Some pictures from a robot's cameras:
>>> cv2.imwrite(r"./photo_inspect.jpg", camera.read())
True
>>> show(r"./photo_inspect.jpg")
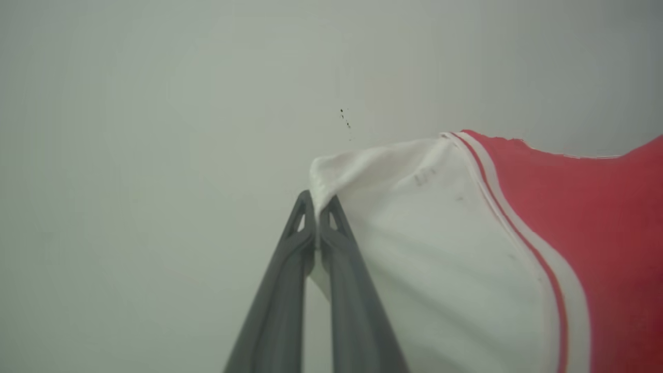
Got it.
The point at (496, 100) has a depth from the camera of 448 mm.
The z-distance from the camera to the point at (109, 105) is 427 mm.
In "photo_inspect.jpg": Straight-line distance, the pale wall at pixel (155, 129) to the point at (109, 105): 94 mm.
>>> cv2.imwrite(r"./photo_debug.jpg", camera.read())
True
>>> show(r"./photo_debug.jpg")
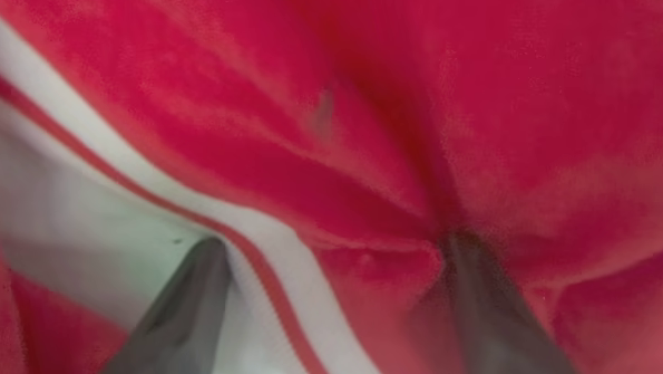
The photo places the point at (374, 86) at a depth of 89 mm.
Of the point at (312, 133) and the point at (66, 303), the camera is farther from the point at (66, 303).
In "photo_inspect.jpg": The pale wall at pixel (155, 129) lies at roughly 431 mm from the camera.
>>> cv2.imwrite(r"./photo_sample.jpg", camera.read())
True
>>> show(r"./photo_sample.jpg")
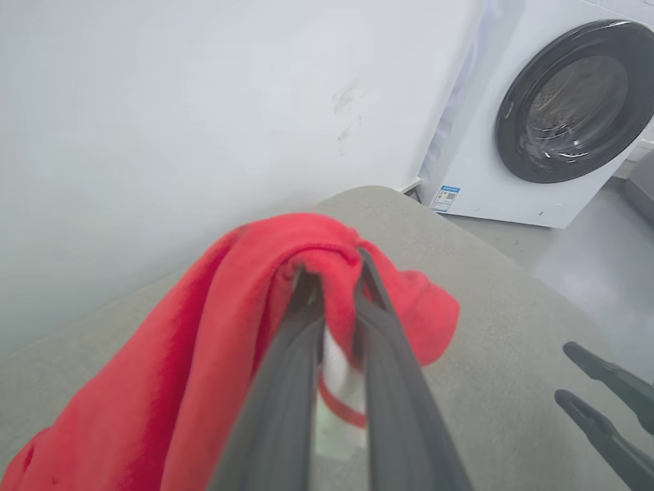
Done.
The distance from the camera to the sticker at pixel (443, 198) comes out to 1033 mm.
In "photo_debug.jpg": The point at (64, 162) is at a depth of 102 mm.
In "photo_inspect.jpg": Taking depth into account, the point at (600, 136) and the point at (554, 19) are 251 mm apart.
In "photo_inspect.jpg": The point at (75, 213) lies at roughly 391 mm from the camera.
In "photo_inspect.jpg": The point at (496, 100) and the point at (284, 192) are 411 mm apart.
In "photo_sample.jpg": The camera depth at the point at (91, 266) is 483 mm.
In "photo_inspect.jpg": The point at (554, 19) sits 473 mm from the camera.
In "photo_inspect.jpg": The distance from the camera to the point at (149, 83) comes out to 436 mm.
